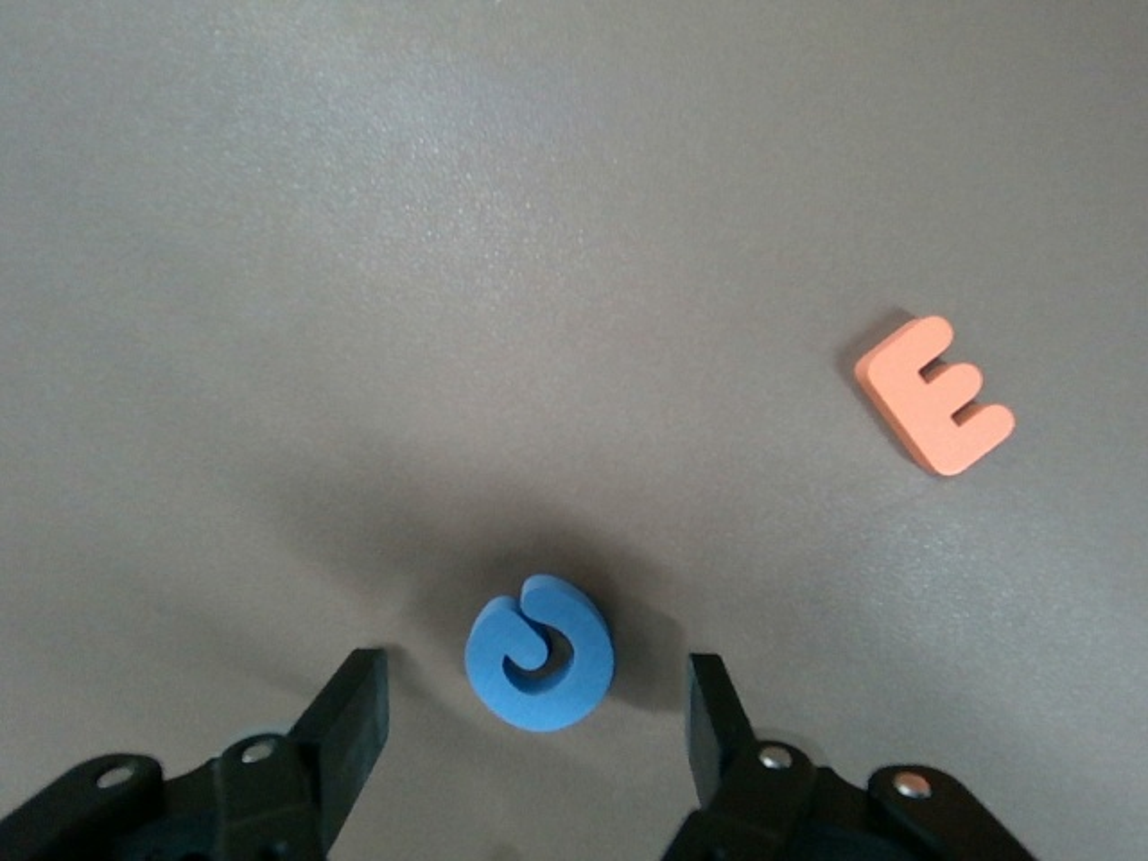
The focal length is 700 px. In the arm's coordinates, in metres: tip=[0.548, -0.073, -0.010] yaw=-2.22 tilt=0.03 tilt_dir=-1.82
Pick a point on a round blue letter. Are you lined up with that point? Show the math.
Round blue letter: at (539, 655)
Spot straight below the gripper: (535, 701)
Gap right in the image ≈ 0.002 m
Gap up in the image ≈ 0.016 m
Image right, in the arm's axes = (cos(yaw), sin(yaw)) = (cos(-2.22), sin(-2.22)) = (-0.605, -0.797)
Image up, in the arm's axes = (-sin(yaw), cos(yaw)) = (0.797, -0.605)
Move = gap right * image right + gap up * image up = 0.002 * (-0.605, -0.797) + 0.016 * (0.797, -0.605) = (0.012, -0.011) m
Target = tip + move = (0.548, -0.073) + (0.012, -0.011) = (0.560, -0.084) m
Length of the move = sqrt(0.012^2 + (-0.011)^2) = 0.016 m
Lined up (within 0.02 m)? 0.016 < 0.02, so yes
